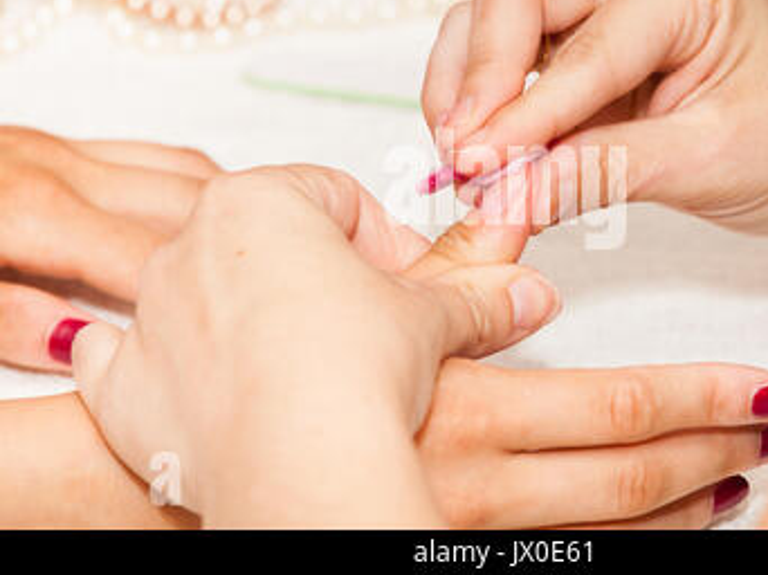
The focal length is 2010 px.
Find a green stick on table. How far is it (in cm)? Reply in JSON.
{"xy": [328, 93], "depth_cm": 67.9}
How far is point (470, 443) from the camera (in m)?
0.523
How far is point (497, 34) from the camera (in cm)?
55.8
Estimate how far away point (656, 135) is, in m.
0.566
